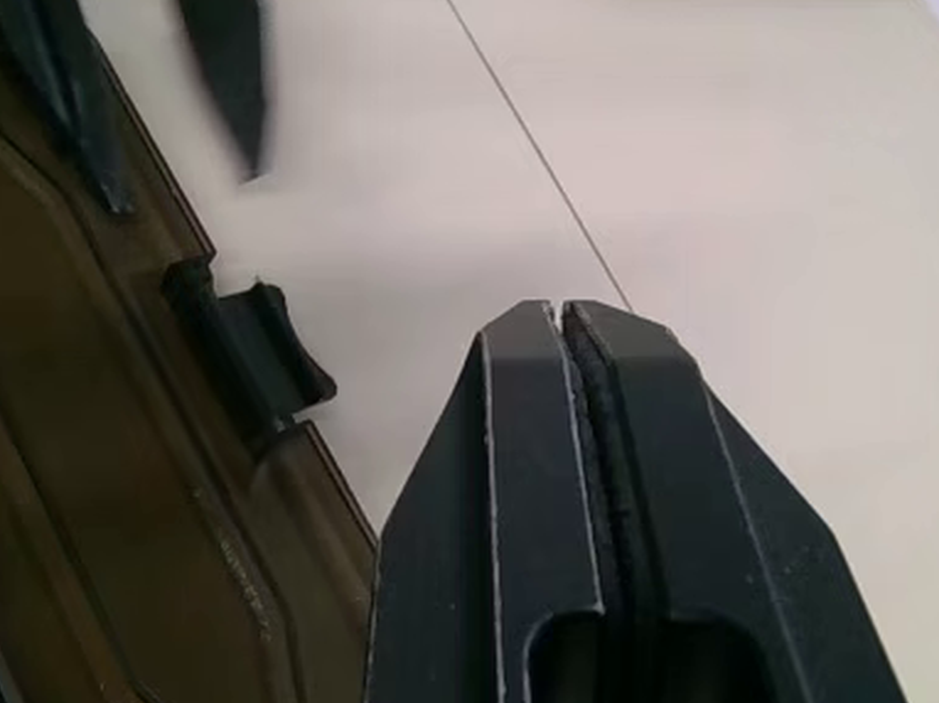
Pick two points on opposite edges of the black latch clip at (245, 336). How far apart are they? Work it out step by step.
Actual span ≈ 4.4 cm
Opposite edges: (203, 262), (294, 420)
Apparent span = √((294 - 203)² + (420 - 262)²) = 182 px
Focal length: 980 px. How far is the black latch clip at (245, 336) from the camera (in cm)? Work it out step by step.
Depth = focal length · actual span / apparent span = 980 · 4.4 / 182 = 23.7 cm
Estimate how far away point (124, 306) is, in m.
0.23
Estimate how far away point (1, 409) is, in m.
0.20
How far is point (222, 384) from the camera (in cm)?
22.4
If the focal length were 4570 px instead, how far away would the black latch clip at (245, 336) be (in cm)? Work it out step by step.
Depth = focal length · actual span / apparent span = 4570 · 4.4 / 182 = 110.5 cm
